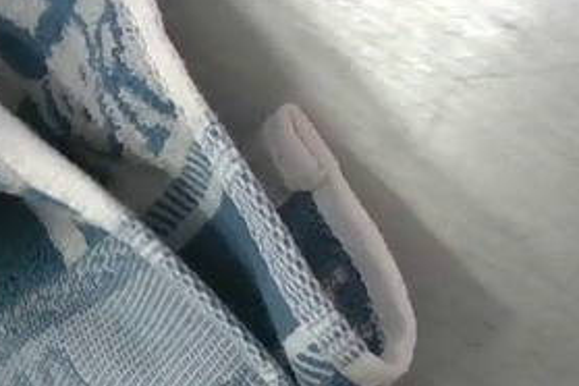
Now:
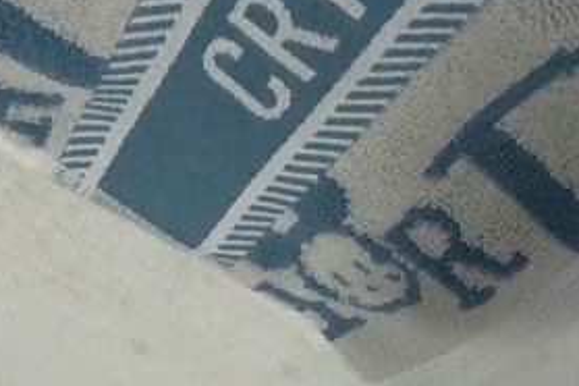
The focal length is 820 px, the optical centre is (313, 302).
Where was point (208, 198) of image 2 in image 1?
out of view
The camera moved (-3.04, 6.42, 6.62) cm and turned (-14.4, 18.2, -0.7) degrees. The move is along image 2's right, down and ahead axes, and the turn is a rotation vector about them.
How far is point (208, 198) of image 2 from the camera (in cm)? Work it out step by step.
Same point in image 1: out of view, so can't triangulate
Depth by eye ≈ 17.0 cm
